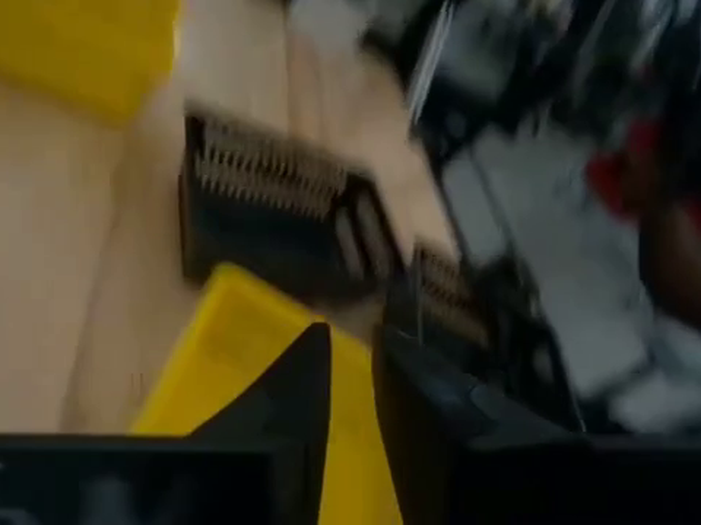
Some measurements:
what is distance of the tilted yellow basket @ column 234, row 336 to the camera
[m] 0.250 m.
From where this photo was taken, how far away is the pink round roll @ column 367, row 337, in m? Pink round roll not found.
depth of the spot at column 37, row 273
[m] 0.229 m.
